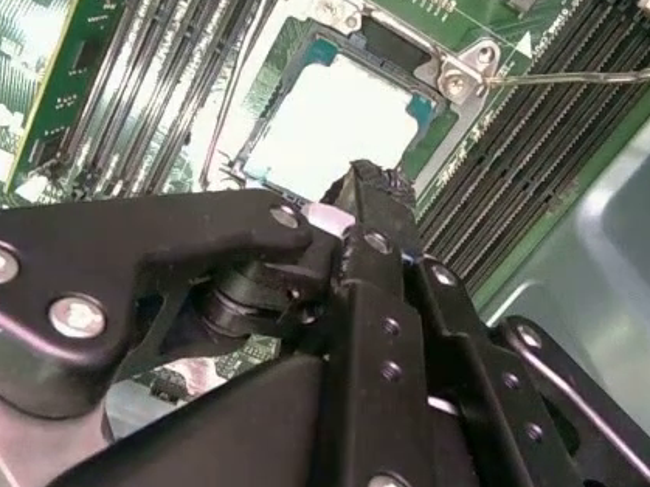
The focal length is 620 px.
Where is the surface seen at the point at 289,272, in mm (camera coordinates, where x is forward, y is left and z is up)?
(107, 6, -5)

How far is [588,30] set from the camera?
19.3 cm

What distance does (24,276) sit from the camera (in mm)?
69

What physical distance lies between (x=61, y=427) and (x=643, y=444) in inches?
3.54

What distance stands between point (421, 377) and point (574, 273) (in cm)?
15.0

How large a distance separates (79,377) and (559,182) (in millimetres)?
194

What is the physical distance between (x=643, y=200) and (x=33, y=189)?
19.9 centimetres

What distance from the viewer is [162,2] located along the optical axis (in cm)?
18.5

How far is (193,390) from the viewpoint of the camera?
0.878ft

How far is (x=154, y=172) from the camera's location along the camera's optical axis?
21.5 cm

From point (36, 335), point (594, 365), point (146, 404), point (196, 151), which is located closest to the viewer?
point (36, 335)

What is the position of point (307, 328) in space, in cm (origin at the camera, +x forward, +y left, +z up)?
(10.9, 0.3, -1.5)

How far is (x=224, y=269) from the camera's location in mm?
103

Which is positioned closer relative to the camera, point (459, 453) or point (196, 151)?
point (459, 453)

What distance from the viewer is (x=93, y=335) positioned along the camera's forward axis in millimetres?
68

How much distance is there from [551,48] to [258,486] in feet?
0.583

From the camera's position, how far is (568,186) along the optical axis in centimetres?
22.2

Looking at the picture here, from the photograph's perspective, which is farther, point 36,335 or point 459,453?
point 459,453

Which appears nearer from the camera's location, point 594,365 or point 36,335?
point 36,335

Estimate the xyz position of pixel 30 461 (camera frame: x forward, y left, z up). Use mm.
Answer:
(62, 30, -22)

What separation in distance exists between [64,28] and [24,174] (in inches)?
1.95

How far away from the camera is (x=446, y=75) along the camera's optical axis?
0.640ft

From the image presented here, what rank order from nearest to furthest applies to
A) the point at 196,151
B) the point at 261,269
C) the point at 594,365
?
the point at 261,269 < the point at 594,365 < the point at 196,151
